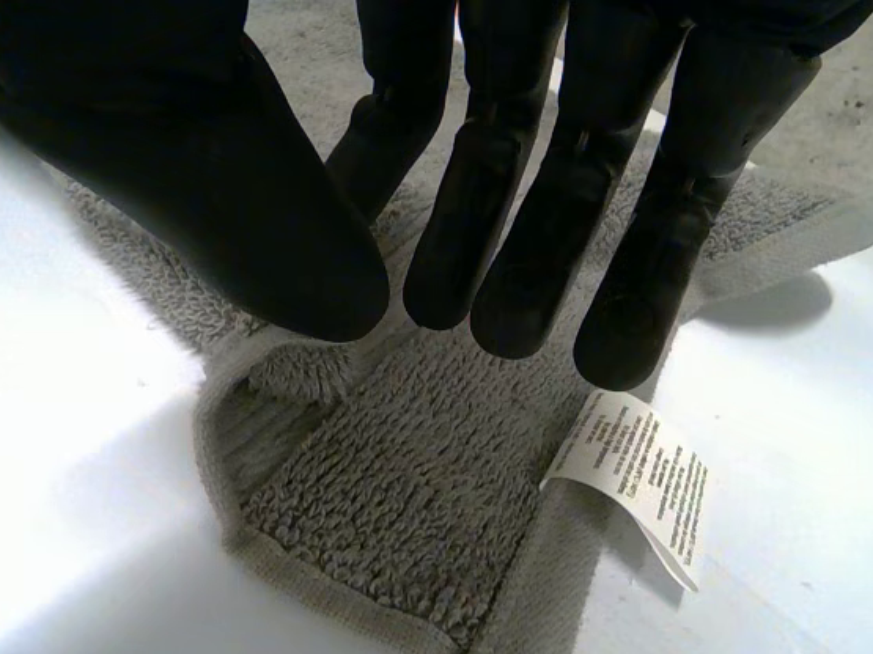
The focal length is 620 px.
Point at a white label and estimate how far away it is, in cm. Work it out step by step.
Location: (639, 480)
Opposite edges: (570, 429), (700, 519)
Size in the image = sqrt((700 - 570)**2 + (519 - 429)**2) = 158 px
Real size ~ 3.8 cm
Distance from the camera = focal length * real size / size in the image = 620 * 3.8 / 158 = 14.9 cm
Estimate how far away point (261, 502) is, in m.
0.118
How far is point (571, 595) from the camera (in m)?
0.128
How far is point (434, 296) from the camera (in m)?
0.129
